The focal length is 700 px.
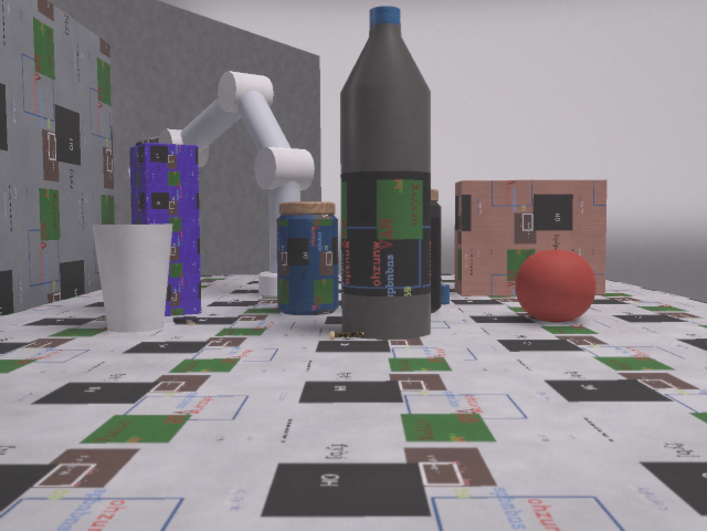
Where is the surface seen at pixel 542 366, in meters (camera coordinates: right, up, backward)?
(0.142, -0.076, -0.522)

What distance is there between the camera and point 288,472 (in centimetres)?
30.4

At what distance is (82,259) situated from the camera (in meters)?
1.285

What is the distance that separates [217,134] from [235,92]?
0.341 ft

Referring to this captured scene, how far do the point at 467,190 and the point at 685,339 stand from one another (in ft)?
1.401

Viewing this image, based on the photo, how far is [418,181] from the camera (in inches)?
25.49

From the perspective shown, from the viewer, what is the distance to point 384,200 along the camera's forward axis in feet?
2.093

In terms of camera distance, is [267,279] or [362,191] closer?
[362,191]

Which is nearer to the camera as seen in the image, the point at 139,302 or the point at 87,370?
the point at 87,370

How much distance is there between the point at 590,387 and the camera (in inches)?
17.93

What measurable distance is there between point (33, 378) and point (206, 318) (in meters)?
0.314

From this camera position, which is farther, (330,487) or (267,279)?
(267,279)

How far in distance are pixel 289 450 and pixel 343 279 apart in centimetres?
34.9

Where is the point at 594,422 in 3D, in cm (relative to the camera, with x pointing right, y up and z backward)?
(13.1, -8.5, -37.8)

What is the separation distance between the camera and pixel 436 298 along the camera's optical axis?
0.824m

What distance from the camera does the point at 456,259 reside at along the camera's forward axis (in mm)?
1053

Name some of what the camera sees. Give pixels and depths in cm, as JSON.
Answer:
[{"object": "box", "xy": [176, 205], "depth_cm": 81.4}, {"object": "bottle", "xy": [386, 188], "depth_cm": 63.7}, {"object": "cup", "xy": [134, 274], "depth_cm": 68.9}]

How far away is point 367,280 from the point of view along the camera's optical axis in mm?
647
